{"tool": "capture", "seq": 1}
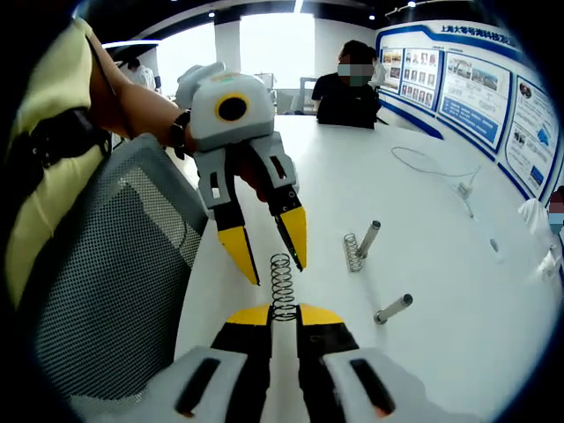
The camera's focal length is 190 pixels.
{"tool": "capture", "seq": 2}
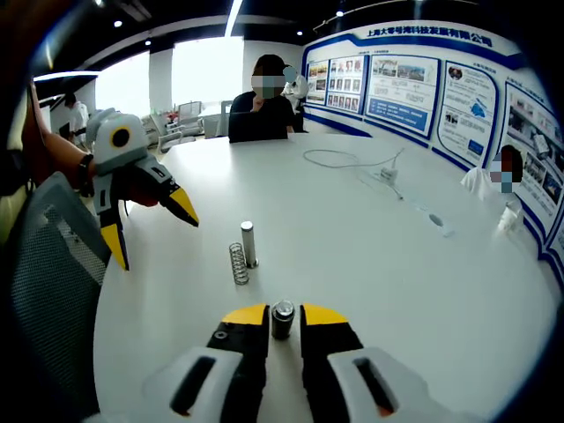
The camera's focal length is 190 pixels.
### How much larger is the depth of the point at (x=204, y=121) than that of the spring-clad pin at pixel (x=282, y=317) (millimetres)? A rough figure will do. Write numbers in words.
one thousand eight hundred four millimetres

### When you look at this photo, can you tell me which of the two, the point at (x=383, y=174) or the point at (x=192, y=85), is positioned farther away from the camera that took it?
the point at (x=192, y=85)

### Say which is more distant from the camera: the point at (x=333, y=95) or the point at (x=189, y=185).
the point at (x=333, y=95)

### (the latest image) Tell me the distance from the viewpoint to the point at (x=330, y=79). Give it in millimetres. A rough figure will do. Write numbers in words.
two thousand eight hundred nine millimetres

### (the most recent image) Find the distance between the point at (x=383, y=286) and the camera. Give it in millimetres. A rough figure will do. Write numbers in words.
one hundred eighty-four millimetres

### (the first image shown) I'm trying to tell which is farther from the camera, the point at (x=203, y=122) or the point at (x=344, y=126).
the point at (x=344, y=126)

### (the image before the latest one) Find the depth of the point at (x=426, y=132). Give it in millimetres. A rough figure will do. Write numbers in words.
two thousand sixty-one millimetres

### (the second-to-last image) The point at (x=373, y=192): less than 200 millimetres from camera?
no

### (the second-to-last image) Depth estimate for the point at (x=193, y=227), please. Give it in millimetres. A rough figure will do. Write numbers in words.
two hundred sixty-five millimetres

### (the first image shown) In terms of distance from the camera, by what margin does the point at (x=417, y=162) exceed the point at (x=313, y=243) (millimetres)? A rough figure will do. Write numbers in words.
one hundred eighty-nine millimetres

